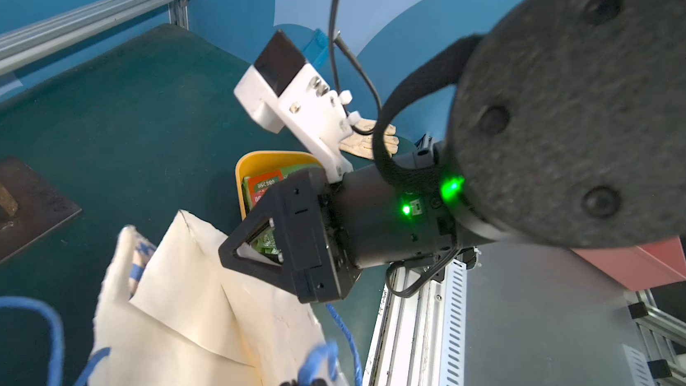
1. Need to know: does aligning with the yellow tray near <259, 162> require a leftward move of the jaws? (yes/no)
Yes
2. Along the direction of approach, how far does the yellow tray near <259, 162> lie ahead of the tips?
0.398 m from the fingertips.
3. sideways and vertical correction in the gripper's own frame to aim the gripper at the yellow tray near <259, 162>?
Move the gripper 0.076 m left and 0.039 m down.
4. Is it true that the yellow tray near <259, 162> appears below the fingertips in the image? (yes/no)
No.
